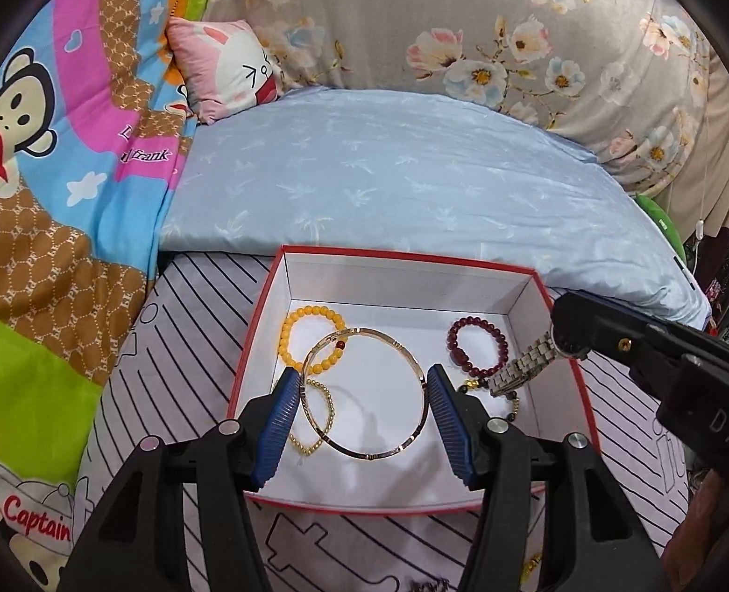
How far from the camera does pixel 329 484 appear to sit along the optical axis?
162 mm

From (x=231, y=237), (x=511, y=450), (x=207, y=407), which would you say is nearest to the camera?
(x=511, y=450)

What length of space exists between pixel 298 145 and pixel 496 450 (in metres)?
0.495

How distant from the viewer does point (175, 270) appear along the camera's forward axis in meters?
0.275

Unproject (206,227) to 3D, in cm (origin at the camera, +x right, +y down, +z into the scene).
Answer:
(-17.1, -7.4, 27.2)

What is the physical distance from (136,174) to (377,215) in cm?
34.5

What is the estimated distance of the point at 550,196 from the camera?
432mm

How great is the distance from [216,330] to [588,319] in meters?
0.264

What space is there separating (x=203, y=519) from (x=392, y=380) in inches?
7.44

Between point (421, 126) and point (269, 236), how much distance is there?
527 millimetres

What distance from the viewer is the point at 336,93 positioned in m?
0.707

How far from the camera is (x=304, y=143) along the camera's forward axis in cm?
44.0

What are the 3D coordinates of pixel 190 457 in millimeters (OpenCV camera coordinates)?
(-51, 47, 63)

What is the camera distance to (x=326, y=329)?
0.805ft

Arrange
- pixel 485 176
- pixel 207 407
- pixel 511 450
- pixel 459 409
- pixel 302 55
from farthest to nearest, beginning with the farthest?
pixel 302 55 → pixel 485 176 → pixel 207 407 → pixel 459 409 → pixel 511 450

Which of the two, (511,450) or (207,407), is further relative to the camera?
(207,407)

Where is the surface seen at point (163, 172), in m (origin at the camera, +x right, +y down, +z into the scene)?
(-0.281, -0.174, 0.302)

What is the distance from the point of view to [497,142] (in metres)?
0.615

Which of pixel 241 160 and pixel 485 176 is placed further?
pixel 485 176

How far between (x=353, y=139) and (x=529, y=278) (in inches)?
15.56

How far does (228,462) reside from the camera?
0.196 ft

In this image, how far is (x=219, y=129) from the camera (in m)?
0.501

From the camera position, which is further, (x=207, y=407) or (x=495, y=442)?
(x=207, y=407)
